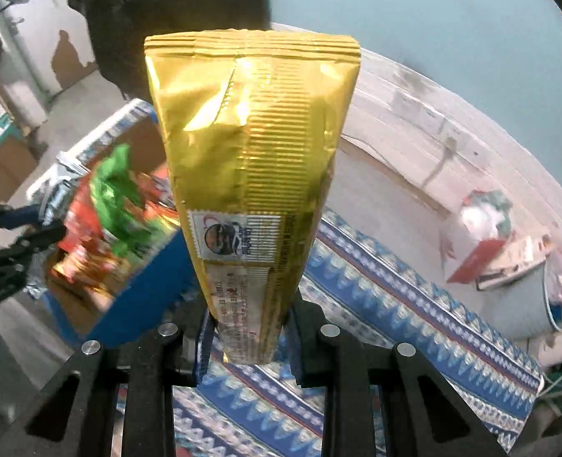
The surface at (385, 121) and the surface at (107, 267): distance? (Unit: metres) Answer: 0.853 m
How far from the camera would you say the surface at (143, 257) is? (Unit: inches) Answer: 10.5 in
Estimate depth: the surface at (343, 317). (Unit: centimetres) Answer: 32.2 cm
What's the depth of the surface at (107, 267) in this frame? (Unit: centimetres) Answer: 27.3 cm
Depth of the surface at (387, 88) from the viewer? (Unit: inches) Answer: 26.0 in
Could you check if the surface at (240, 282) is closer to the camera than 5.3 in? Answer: Yes
